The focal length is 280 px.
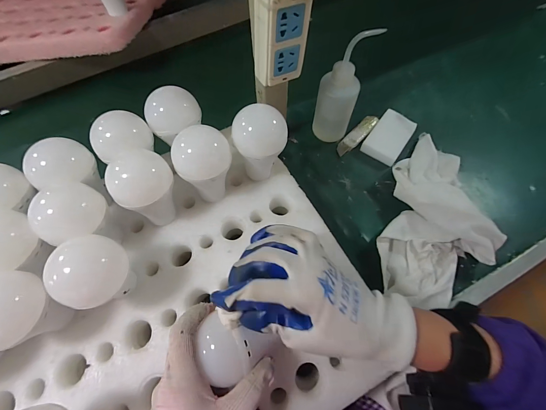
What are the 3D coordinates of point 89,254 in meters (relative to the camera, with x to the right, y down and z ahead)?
(-0.170, 0.045, 0.259)

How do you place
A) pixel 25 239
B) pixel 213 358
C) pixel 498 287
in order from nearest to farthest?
pixel 213 358
pixel 25 239
pixel 498 287

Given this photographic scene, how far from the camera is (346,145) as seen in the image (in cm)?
50.3

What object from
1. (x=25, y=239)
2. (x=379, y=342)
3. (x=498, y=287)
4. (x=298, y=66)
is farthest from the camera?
(x=498, y=287)

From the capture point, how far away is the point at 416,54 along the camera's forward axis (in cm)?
66.7

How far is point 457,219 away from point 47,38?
744 mm

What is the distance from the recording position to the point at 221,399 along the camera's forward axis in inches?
8.95

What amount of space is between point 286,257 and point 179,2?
0.719 metres

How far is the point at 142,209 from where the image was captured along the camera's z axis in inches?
12.68

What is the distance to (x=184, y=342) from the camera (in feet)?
0.771

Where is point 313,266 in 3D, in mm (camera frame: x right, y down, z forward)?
(32, 49, 221)

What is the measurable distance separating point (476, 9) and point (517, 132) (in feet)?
1.577

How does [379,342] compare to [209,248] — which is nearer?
[379,342]

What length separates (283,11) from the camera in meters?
0.278

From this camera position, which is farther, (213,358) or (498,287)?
(498,287)

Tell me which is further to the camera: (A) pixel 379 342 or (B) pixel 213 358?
(B) pixel 213 358

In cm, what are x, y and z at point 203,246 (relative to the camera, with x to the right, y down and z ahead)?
(-8.6, 5.1, 34.7)

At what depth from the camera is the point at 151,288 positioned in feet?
1.070

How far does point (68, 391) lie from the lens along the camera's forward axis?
281 millimetres

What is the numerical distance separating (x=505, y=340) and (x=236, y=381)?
23.2 cm

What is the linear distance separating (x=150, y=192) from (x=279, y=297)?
0.178 m

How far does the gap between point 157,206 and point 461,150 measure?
0.507 meters

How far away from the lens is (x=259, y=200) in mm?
376
